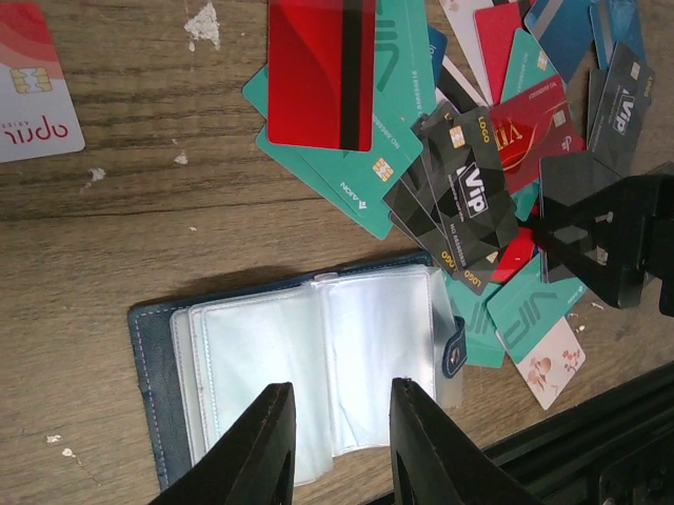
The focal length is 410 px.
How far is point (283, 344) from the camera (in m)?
0.189
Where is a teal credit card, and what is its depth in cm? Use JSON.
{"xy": [528, 305], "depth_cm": 27.8}
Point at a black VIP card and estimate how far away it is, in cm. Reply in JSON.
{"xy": [626, 97], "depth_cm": 30.2}
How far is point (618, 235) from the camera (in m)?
0.207
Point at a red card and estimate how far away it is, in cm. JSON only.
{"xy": [321, 39], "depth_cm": 19.7}
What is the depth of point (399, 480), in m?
0.085
